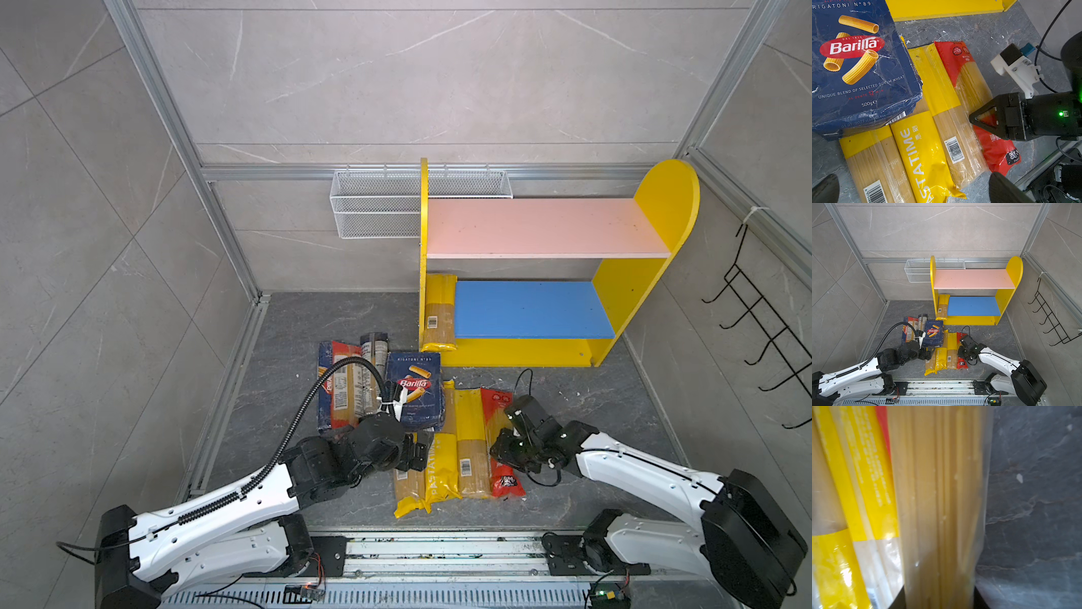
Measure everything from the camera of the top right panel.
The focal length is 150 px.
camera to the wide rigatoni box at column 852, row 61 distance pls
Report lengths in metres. Around 0.187 m.
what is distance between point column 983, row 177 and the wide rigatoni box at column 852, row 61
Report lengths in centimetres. Around 31.2 cm.
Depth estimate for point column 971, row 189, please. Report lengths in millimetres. Around 313 mm.
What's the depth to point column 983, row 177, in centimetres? Around 33.4 cm.
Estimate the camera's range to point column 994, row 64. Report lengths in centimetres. Around 30.0 cm.
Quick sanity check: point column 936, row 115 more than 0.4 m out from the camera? No.
